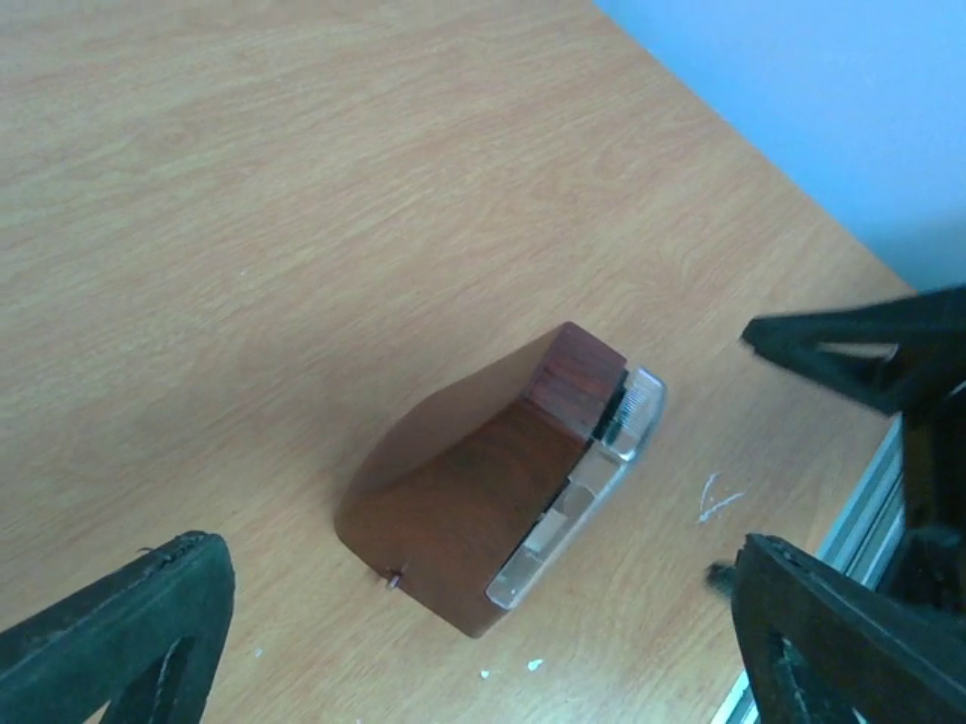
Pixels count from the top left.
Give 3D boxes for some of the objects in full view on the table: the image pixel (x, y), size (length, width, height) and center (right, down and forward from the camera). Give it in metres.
brown wooden tape dispenser: [473, 493]; [0.095, 0.062, 0.198]; [-0.008, 0.059, 0.259] m

